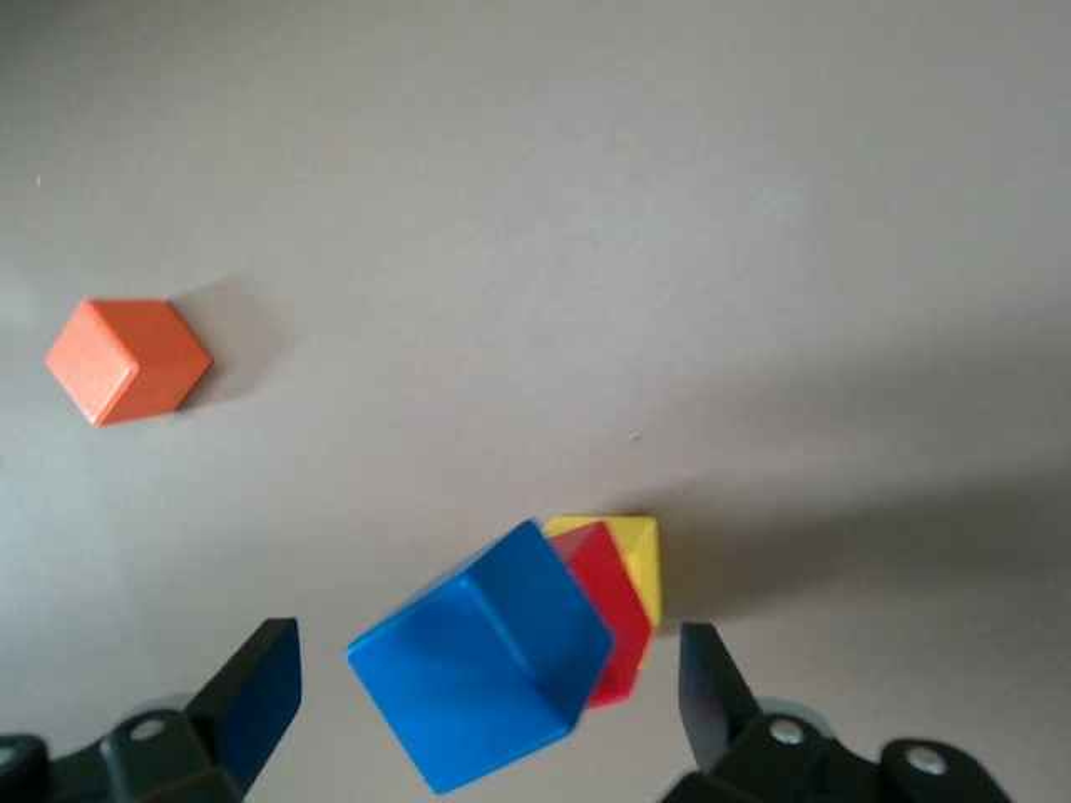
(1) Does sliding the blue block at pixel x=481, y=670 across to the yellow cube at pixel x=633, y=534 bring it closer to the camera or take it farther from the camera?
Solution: farther
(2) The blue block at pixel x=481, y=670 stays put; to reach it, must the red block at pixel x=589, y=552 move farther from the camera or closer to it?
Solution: closer
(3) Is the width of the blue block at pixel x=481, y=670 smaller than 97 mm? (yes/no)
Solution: yes
